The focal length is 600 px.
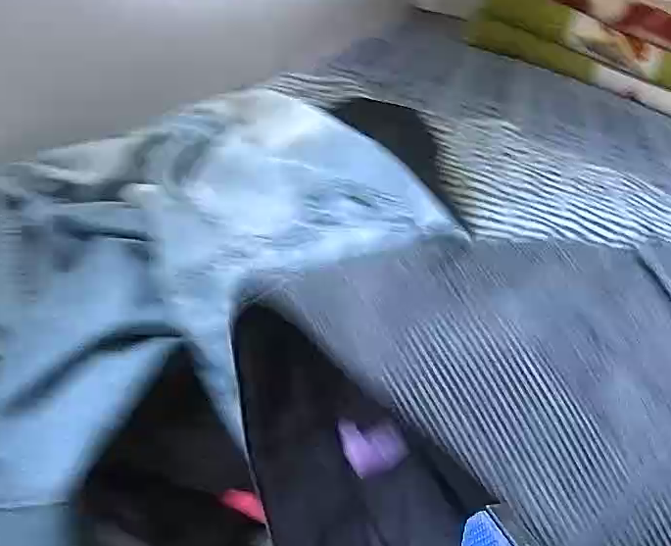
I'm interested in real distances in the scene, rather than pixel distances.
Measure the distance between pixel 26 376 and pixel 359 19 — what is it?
1.180 meters

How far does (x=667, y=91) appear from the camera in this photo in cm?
136.3

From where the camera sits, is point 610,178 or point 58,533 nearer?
point 58,533

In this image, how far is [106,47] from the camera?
519 millimetres

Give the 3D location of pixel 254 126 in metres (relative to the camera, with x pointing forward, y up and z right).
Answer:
(0.467, 0.115, -0.061)

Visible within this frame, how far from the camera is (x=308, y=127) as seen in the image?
484mm

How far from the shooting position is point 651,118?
1.307m

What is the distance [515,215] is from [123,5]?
1.529ft

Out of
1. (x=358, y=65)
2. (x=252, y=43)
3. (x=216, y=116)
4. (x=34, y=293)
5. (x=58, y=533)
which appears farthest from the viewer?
(x=358, y=65)

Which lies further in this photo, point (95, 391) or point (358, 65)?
point (358, 65)

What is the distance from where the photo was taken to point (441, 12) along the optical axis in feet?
6.252

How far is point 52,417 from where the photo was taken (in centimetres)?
24.6

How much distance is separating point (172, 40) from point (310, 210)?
352mm

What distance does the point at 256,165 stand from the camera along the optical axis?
39.6 centimetres

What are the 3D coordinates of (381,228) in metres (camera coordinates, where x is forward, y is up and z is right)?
(0.423, 0.031, 0.032)

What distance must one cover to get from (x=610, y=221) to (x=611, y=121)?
0.602 metres

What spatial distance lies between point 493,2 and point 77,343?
1490mm

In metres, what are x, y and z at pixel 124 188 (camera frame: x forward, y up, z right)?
(0.402, 0.060, -0.144)

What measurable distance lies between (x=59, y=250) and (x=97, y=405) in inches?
5.34

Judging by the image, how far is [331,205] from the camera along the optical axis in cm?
41.4

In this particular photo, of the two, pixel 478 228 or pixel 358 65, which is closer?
pixel 478 228

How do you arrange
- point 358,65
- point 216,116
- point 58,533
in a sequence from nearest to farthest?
point 58,533 < point 216,116 < point 358,65

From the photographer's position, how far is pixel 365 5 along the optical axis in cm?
125.4
